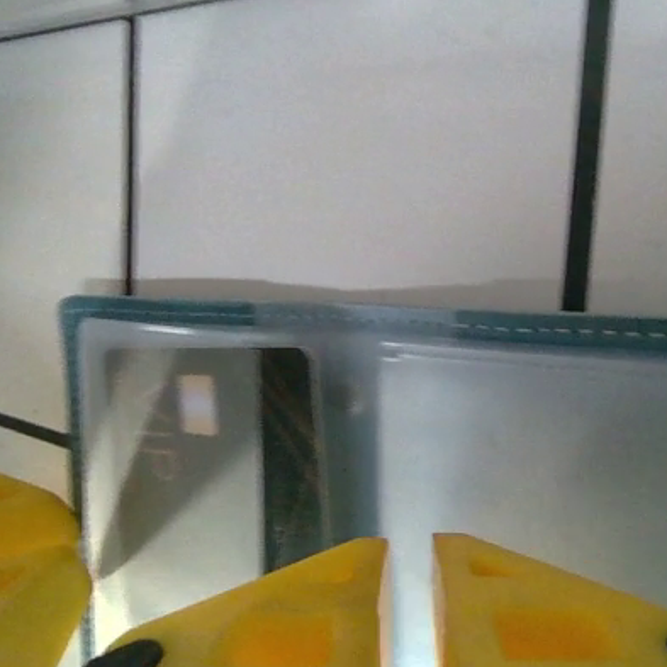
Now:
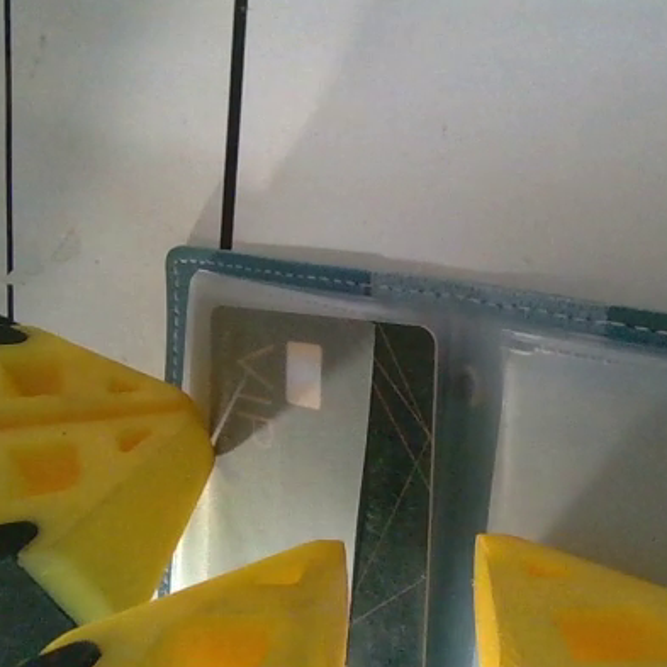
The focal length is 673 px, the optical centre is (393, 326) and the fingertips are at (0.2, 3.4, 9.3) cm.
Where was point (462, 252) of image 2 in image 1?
[330, 275]
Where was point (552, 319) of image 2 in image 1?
[415, 328]
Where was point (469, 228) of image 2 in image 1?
[336, 255]
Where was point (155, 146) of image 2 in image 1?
[53, 204]
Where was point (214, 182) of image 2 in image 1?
[110, 232]
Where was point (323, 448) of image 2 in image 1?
[223, 474]
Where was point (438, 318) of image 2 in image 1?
[313, 338]
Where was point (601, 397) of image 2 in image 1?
[465, 392]
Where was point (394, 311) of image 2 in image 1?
[272, 336]
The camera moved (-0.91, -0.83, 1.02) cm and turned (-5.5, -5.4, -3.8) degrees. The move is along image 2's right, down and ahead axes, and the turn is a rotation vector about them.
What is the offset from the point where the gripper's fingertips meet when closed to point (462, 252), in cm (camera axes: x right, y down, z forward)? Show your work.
In image 1: (330, 275)
Lens distortion: small
Corrected for the turn = (330, 275) rotated by (5.5, 5.4, 3.8) degrees = (399, 208)
Parallax in x = 399 - 462 = -63 px
Pixels from centre = 399 - 393 = 6 px
Depth = (focal length * move right - pixels from centre * move ahead) / parallax = (673 * (-0.91) - 6 * 1.02) / (-63) = (-612.43 - 6.12) / (-63) = -618.55 / (-63) = 9.8 cm
Right of the camera = (x - centre x) * depth / focal length = (462 - 393) * 9.8 / 673 = 1.0 cm
Down from the camera = (y - centre y) * depth / focal length = (252 - 326) * 9.8 / 673 = -1.1 cm
Offset = (right, down, depth) - fingertips = (1.0, -1.1, 9.8) - (0.2, 3.4, 9.3) = (0.8, -4.5, 0.5) cm
If I closed now, would that point be between the fingertips? no
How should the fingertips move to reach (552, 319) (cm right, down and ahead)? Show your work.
In image 1: (415, 328)
Lens distortion: small
Corrected for the turn = (415, 328) rotated by (5.5, 5.4, 3.8) degrees = (481, 267)
Parallax in x = 481 - 552 = -71 px
Pixels from centre = 481 - 393 = 88 px
Depth = (focal length * move right - pixels from centre * move ahead) / parallax = (673 * (-0.91) - 88 * 1.02) / (-71) = (-612.43 - 89.76) / (-71) = -702.19 / (-71) = 9.9 cm
Right of the camera = (x - centre x) * depth / focal length = (552 - 393) * 9.9 / 673 = 2.3 cm
Down from the camera = (y - centre y) * depth / focal length = (319 - 326) * 9.9 / 673 = -0.1 cm
Offset = (right, down, depth) - fingertips = (2.3, -0.1, 9.9) - (0.2, 3.4, 9.3) = (2.1, -3.5, 0.6) cm
If I closed now, would that point be between the fingertips? no
